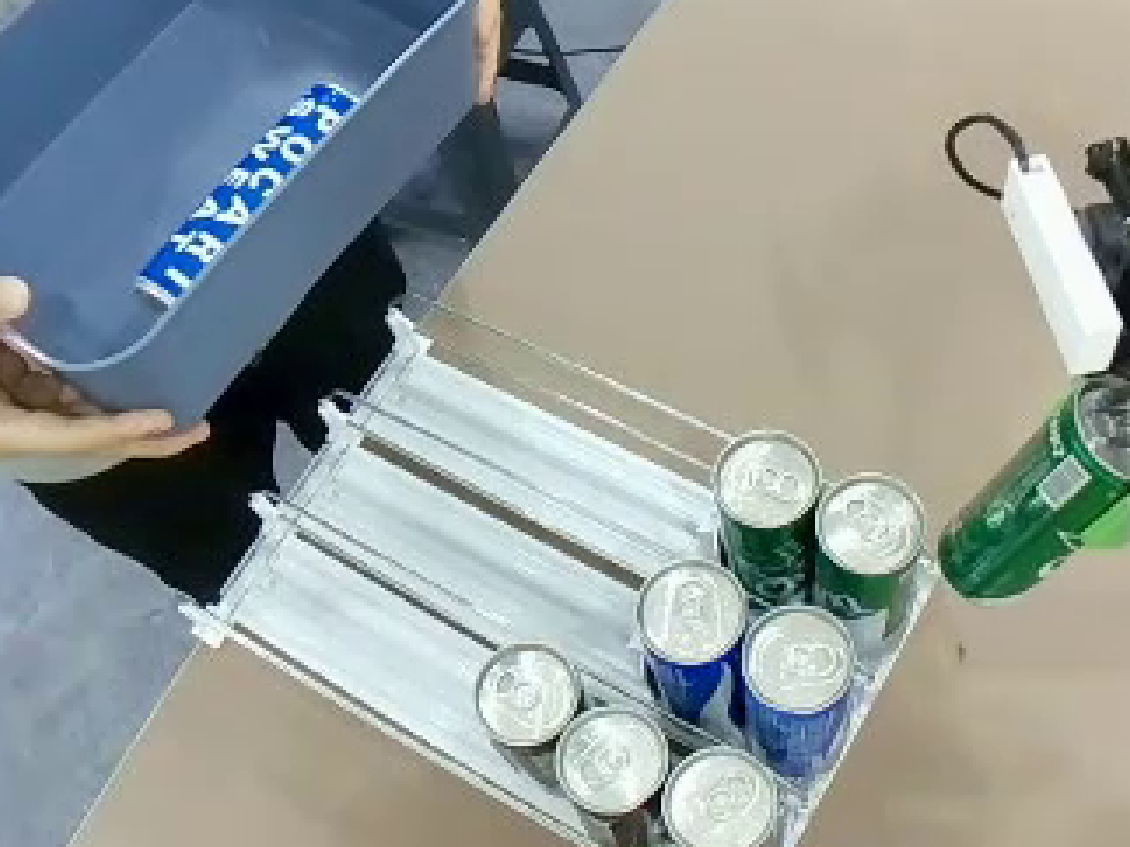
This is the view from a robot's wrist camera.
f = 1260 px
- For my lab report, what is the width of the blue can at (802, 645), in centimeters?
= 4.7
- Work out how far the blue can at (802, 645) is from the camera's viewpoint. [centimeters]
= 56.1
